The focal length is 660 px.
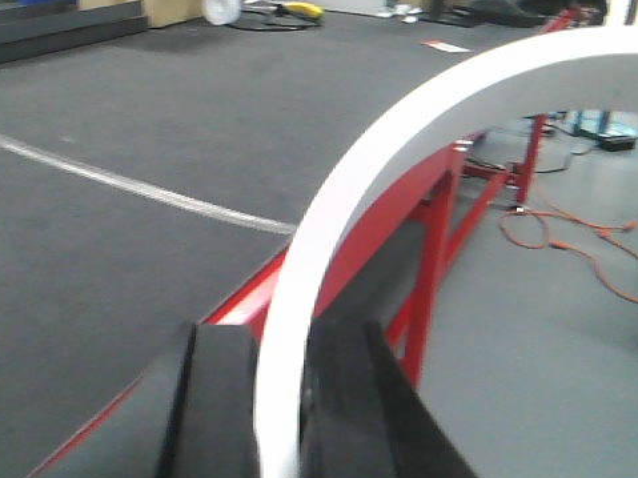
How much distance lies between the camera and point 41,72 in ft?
4.314

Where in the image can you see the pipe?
[416, 115]

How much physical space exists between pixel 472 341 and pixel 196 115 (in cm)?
174.0

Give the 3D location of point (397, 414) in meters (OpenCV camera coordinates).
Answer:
(0.010, 0.023, 0.090)

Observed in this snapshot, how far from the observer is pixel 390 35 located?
199.3cm

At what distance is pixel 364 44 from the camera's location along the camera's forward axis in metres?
1.828

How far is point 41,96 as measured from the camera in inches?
45.87

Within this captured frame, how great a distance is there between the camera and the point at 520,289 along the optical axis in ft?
9.581

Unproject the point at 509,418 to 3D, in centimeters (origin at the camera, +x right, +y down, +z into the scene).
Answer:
(60.1, 56.7, 222.6)

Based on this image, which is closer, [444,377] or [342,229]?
[342,229]

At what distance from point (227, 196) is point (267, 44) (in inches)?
39.30

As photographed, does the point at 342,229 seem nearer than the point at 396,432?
No

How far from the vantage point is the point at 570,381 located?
2.415 metres

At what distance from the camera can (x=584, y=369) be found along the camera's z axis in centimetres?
248.3

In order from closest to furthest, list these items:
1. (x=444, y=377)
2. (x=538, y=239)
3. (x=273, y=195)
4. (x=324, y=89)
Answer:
(x=273, y=195) < (x=324, y=89) < (x=444, y=377) < (x=538, y=239)

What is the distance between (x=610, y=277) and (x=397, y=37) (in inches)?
66.47

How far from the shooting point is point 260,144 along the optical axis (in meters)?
1.023

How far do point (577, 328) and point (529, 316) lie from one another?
0.174 m
